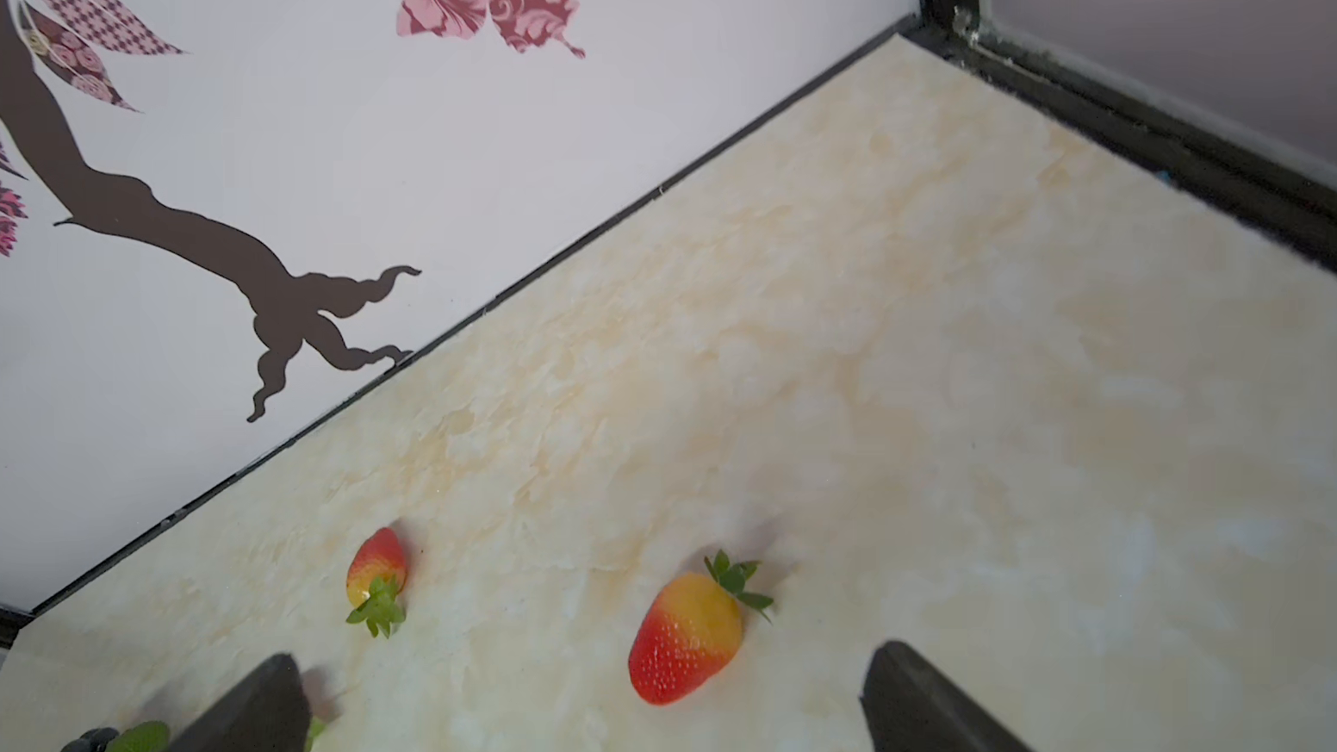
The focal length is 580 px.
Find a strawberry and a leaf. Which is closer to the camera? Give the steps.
Strawberry: at (687, 644), depth ≈ 25.1 cm
Leaf: at (101, 20), depth ≈ 39.6 cm
Comparison: 25.1 < 39.6
Answer: strawberry
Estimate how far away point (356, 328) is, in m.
0.578
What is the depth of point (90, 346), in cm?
54.5
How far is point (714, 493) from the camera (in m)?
0.313
